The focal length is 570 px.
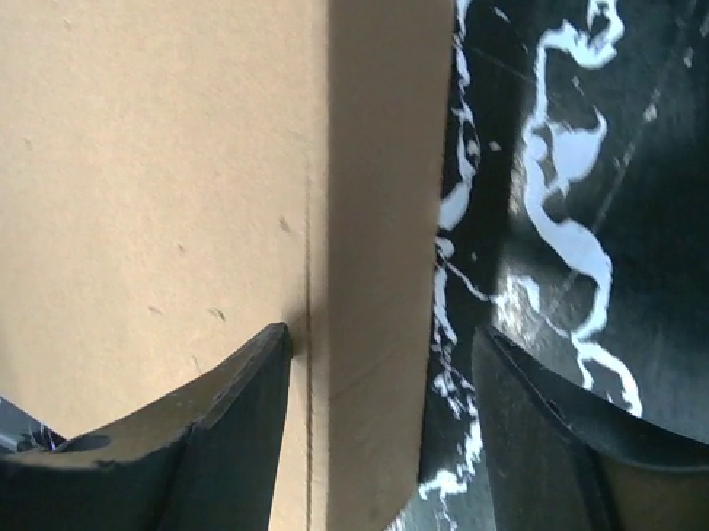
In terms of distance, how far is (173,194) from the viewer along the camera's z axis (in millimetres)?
163

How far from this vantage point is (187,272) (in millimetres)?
170

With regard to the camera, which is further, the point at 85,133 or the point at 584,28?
the point at 85,133

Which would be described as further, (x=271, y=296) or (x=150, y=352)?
(x=150, y=352)

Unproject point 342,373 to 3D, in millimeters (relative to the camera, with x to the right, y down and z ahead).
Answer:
(-3, 29, 155)

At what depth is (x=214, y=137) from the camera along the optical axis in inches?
5.78

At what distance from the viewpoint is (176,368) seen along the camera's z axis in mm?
189

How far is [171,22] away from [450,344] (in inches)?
5.04

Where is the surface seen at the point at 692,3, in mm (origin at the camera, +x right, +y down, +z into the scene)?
(80, -62, 130)

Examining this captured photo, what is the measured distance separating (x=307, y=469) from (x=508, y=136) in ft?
0.366

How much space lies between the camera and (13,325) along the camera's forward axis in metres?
0.265

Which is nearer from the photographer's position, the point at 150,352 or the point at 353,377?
the point at 353,377

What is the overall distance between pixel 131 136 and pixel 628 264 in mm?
145

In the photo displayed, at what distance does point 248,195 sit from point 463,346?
90mm

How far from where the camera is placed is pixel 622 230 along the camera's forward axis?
0.152m

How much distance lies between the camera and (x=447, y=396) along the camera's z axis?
7.88 inches

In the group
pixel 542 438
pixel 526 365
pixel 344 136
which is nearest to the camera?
pixel 542 438

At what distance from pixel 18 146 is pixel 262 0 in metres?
0.132

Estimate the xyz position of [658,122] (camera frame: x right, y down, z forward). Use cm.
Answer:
(7.7, -3.6, 14.0)

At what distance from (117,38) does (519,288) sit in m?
0.136

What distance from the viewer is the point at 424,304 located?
188 millimetres

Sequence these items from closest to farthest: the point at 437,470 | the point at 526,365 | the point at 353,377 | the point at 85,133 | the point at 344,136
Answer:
the point at 526,365, the point at 344,136, the point at 353,377, the point at 85,133, the point at 437,470

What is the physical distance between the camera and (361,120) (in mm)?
137
